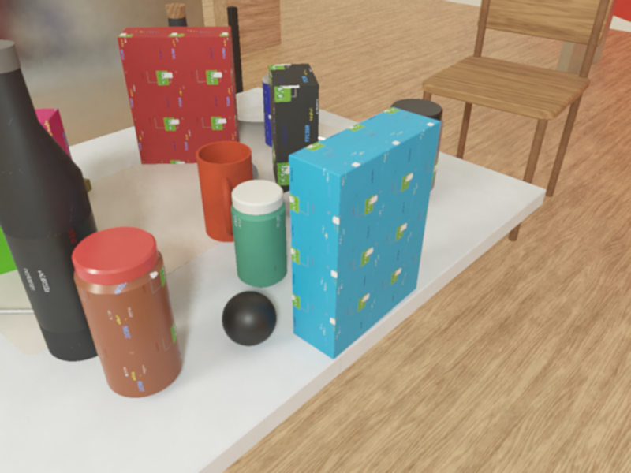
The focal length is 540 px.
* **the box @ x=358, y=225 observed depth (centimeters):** 48.1
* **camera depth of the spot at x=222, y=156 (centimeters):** 72.0
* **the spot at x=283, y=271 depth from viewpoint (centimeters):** 64.2
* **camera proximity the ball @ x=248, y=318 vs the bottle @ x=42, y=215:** bottle
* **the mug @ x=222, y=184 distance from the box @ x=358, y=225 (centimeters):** 23.4
